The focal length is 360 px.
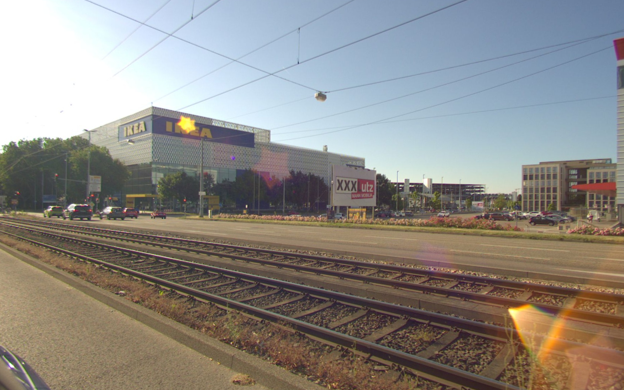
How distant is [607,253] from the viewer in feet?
39.8

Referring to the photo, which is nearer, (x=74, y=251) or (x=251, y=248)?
(x=251, y=248)

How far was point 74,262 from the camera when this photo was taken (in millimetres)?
10127

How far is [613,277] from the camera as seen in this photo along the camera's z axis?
25.7ft

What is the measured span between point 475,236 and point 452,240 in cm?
530

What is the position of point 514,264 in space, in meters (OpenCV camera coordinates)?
(5.37, 1.80, 9.51)

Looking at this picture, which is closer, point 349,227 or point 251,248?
point 251,248

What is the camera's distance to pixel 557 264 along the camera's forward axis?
9533 millimetres

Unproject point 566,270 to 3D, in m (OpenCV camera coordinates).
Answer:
(6.13, 1.76, 8.62)

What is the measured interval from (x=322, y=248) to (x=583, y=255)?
8395mm

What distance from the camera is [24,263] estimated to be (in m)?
8.62

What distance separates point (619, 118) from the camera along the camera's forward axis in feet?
178

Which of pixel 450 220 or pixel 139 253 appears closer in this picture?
pixel 139 253

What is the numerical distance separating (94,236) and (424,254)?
17015mm

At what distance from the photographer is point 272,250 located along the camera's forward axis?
11604mm

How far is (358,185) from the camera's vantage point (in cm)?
4020

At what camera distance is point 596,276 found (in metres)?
7.39

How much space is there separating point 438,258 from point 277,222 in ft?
83.6

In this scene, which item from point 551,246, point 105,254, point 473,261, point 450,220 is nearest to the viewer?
point 473,261

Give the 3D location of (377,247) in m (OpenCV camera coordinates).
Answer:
(2.50, 1.92, 13.57)

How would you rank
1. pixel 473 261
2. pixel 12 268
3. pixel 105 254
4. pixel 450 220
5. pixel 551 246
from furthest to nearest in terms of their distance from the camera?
1. pixel 450 220
2. pixel 551 246
3. pixel 105 254
4. pixel 473 261
5. pixel 12 268

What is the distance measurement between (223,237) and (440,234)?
13321 millimetres

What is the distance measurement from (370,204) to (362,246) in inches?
1123
